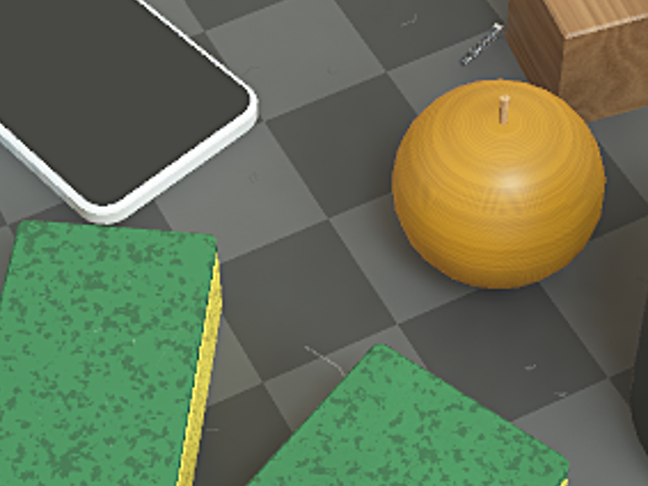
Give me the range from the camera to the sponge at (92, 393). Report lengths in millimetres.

About 578 millimeters

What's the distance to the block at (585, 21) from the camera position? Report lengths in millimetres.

About 643 millimeters

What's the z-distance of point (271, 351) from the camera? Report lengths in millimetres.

About 627 millimeters

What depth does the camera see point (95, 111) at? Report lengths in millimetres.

About 673 millimeters

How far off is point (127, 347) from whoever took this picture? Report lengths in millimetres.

About 587 millimeters

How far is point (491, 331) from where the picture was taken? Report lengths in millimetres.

About 630 millimeters

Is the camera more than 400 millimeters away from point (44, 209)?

Yes

